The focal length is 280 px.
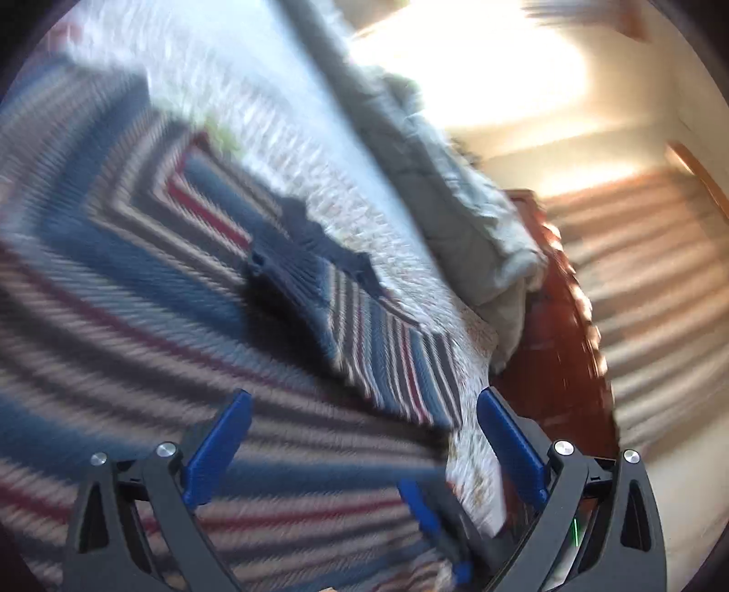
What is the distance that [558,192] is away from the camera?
138.5cm

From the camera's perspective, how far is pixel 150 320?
115mm

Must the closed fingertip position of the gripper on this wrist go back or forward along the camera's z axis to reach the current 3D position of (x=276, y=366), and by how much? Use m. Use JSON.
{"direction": "forward", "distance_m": 0.057}

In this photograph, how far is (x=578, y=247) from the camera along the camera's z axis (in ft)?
3.752

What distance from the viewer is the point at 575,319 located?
105.0cm

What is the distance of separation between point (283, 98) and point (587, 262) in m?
1.464

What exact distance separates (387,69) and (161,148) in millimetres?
1049

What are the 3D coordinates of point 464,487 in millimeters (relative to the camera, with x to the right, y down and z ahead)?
(203, 358, 458)

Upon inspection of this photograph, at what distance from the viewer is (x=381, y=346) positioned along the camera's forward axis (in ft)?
1.097

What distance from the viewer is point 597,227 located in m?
1.090

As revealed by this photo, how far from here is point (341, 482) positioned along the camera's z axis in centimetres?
19.5

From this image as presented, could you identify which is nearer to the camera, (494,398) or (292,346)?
(494,398)

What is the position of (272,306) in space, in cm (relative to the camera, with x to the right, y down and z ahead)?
(-7.0, -0.3, 20.6)

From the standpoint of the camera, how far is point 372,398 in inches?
10.62

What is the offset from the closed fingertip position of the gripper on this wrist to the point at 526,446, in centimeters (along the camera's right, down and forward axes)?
(5.5, 1.1, -5.6)

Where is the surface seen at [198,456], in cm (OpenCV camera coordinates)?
(-5.0, 4.4, 6.5)

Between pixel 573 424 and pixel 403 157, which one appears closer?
pixel 403 157

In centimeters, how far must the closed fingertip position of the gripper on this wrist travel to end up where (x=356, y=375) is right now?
12.9

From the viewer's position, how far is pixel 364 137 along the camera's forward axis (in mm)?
643

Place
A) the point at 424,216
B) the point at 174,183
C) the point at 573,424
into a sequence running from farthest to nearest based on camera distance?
the point at 573,424
the point at 424,216
the point at 174,183

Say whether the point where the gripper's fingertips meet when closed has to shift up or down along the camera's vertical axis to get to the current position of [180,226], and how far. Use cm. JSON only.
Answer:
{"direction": "up", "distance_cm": 8.9}

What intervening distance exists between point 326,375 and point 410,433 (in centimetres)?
15.8

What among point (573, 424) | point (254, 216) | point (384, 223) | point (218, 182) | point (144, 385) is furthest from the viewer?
point (573, 424)

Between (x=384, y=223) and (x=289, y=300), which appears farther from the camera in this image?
(x=384, y=223)

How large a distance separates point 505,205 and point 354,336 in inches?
38.73

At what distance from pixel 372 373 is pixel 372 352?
0.093 feet

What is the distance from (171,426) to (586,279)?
1534 millimetres
